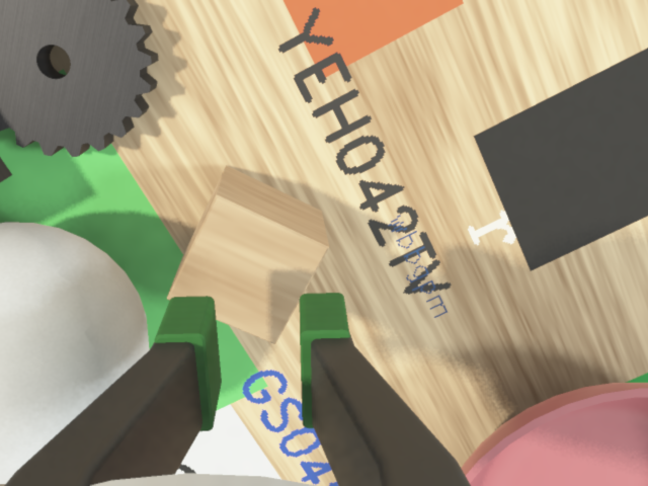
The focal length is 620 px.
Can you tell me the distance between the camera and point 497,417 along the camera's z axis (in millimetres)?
221

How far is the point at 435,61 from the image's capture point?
0.175 meters

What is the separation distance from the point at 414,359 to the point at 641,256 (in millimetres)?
80

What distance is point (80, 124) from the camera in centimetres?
16.4

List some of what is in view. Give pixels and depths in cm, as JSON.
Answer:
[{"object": "gear", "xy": [43, 92], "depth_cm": 16.1}, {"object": "ball", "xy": [1, 345], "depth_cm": 13.1}, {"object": "cube", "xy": [252, 254], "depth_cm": 15.8}]

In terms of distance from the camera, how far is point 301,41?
17.1cm

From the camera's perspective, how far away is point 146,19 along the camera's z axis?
6.54 inches

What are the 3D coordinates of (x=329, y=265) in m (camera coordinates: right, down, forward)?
(0.002, 0.007, 0.195)

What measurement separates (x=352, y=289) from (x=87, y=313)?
3.35 inches

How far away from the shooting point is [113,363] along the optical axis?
0.483ft

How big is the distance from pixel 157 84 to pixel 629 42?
0.438 ft

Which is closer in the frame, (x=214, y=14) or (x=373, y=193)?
(x=214, y=14)

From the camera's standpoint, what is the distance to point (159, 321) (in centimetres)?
19.8

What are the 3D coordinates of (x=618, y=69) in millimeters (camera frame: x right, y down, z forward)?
(84, -50, 180)

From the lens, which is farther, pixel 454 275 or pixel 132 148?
pixel 454 275

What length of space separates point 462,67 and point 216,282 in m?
0.092

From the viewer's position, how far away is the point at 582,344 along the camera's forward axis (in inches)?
8.35

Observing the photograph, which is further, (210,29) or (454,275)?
(454,275)
